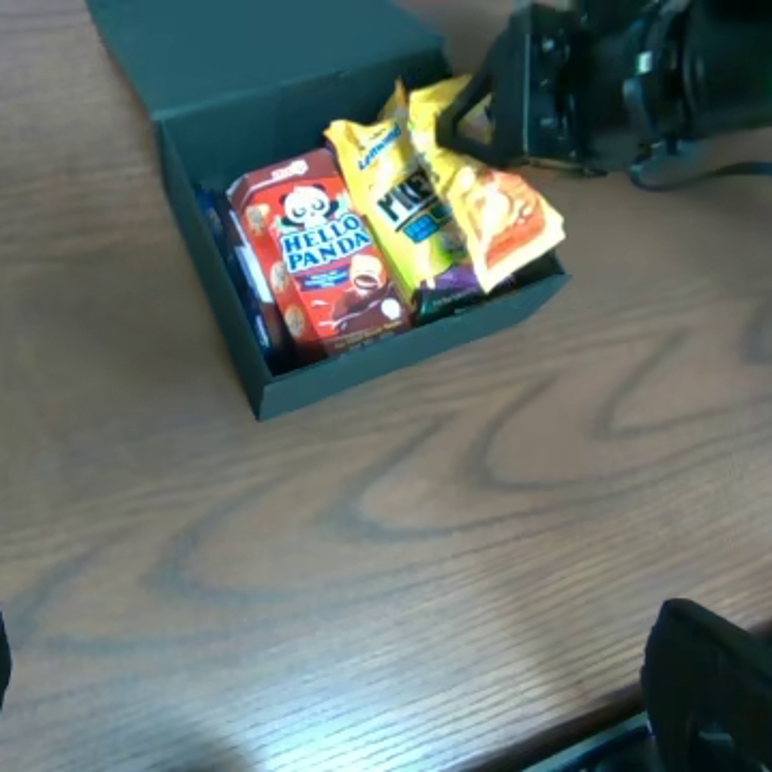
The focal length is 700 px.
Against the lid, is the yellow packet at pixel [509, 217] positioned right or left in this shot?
right

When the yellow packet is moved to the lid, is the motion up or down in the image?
up

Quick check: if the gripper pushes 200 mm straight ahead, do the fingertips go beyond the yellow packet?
No.

